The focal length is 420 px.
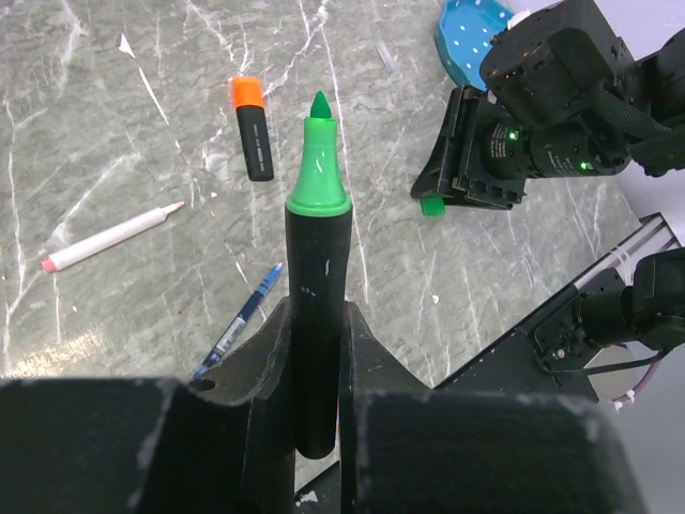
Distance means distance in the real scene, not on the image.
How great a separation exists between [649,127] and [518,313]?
0.27 m

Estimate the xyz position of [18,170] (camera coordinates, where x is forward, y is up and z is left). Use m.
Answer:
(0.317, 0.068, 0.247)

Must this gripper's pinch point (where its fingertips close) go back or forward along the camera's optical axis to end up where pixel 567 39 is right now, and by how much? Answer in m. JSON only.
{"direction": "forward", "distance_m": 0.093}

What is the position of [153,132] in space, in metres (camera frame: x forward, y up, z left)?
(0.369, 0.113, 0.166)

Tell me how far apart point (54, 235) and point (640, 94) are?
1.390ft

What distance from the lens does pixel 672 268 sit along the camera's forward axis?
405 mm

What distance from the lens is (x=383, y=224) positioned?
442 mm

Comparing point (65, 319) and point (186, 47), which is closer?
point (65, 319)

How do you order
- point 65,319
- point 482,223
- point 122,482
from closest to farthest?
point 122,482, point 65,319, point 482,223

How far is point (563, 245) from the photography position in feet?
1.81

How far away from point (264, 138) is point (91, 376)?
0.25 m

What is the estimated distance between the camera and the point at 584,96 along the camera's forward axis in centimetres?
26.3

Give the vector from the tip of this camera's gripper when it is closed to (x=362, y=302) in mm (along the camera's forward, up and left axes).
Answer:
(255, -23, -26)

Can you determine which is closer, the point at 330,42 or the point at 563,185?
the point at 330,42

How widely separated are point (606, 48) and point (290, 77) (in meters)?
0.30

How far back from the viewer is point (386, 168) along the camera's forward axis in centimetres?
46.6

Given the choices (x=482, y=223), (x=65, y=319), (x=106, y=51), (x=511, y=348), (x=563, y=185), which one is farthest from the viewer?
(x=563, y=185)

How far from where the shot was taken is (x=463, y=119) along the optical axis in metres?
0.38

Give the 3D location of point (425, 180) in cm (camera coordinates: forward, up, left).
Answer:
(43.8, 8.3, -8.8)

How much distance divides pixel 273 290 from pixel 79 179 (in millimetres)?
180

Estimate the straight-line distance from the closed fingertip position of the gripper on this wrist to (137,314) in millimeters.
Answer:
231

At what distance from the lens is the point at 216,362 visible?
1.083ft

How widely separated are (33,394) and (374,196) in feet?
1.40

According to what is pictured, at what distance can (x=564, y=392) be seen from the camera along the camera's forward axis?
473 mm

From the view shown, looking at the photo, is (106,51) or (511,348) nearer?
(106,51)

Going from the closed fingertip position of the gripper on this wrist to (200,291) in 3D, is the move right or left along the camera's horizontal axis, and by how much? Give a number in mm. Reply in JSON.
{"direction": "left", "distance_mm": 110}

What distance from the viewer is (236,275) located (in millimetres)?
363
